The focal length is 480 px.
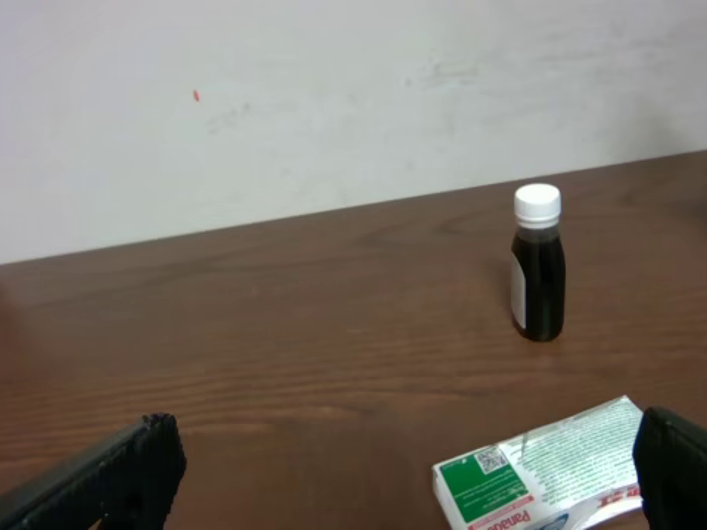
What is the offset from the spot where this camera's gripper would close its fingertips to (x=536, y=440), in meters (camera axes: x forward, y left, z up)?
(0.149, -0.089, -0.059)

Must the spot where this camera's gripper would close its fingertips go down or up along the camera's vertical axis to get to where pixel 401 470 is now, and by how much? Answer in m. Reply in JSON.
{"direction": "down", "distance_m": 0.088}

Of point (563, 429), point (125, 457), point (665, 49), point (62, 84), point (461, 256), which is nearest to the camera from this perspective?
point (125, 457)

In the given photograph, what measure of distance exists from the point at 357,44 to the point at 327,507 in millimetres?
453

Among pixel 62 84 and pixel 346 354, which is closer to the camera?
pixel 346 354

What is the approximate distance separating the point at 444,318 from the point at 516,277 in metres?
0.079

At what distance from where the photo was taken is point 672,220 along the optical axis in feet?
1.475

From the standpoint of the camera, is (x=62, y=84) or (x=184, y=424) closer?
(x=184, y=424)

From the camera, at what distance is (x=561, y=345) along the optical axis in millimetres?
339

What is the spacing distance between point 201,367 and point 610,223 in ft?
1.355

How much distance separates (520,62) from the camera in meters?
0.522

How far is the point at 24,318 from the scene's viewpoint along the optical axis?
54.1 centimetres

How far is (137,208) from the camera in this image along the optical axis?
0.634 m

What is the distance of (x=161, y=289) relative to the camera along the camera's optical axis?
21.06 inches

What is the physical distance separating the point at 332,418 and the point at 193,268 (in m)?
0.304

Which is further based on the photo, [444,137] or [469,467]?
[444,137]

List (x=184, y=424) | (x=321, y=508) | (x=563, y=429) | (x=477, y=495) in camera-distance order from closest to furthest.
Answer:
(x=477, y=495), (x=563, y=429), (x=321, y=508), (x=184, y=424)

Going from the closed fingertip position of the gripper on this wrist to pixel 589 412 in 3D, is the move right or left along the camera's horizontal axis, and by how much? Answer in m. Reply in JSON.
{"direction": "right", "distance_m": 0.124}

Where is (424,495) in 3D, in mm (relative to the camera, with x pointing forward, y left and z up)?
(265, -40, -130)

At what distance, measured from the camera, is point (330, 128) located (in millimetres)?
571

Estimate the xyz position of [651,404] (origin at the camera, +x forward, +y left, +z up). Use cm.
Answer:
(28.0, -18.5, -8.7)

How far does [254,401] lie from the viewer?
1.176 ft

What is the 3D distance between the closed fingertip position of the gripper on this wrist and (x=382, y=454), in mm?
217

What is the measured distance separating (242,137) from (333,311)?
268 mm

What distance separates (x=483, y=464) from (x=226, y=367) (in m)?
0.233

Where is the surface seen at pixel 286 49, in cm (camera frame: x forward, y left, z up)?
(52.9, 7.2, 23.5)

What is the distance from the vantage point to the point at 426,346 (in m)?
0.370
